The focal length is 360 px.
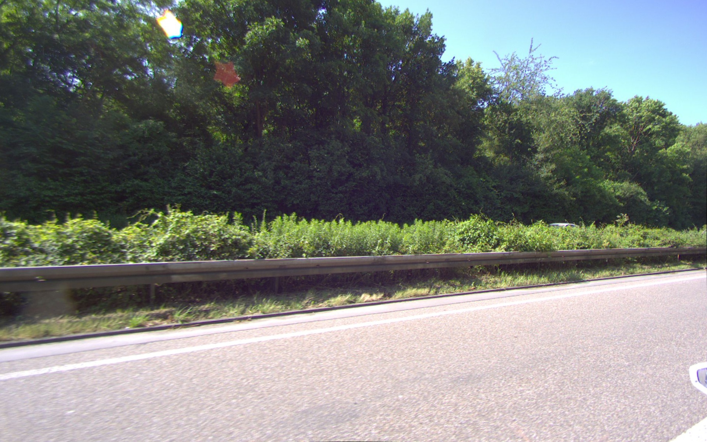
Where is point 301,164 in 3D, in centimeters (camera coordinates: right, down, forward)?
(-373, -382, 2458)

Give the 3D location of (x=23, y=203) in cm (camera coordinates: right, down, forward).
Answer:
(-1616, -96, 1758)

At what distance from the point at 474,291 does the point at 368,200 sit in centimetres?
1981

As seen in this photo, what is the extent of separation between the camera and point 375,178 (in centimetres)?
2736

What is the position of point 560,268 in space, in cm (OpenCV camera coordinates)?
(617, 130, 1092)

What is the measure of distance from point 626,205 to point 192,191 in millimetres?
51622

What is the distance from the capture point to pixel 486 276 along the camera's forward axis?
9.06m

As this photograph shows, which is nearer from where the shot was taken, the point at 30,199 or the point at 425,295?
the point at 425,295

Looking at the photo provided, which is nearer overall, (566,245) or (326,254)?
(326,254)

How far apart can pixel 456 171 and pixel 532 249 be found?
2540cm

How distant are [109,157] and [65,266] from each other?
59.4ft

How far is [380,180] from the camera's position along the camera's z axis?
27.7m

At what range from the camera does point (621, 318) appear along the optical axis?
19.3 ft

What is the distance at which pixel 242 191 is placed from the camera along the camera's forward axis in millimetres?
22340

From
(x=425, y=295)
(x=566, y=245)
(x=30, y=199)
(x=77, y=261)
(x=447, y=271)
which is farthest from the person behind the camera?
(x=30, y=199)

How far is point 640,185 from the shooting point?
54.6 m

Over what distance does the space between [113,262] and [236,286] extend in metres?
2.02

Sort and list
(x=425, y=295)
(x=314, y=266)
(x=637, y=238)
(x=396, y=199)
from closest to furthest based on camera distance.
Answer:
(x=314, y=266)
(x=425, y=295)
(x=637, y=238)
(x=396, y=199)

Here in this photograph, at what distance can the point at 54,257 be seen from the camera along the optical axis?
5127 millimetres

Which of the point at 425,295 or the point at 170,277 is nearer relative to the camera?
the point at 170,277

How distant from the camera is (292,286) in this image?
6.91 m

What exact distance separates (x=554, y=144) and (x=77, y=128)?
133 ft

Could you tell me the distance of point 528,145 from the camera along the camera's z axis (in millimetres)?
41453
